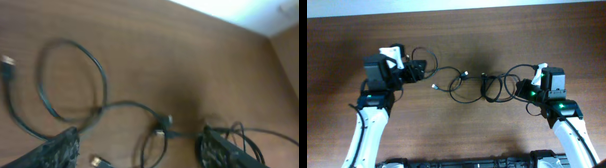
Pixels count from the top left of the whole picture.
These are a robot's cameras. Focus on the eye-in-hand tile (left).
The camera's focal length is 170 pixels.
Relative to my fingers, the loose plug seen at [97, 162] is on my left.
The forward distance from the fingertips along the approach axis to the loose plug seen at [97, 162] is 10.6 cm.
To point right at the loose plug seen at [97, 162], the image-frame shift for the gripper is down.
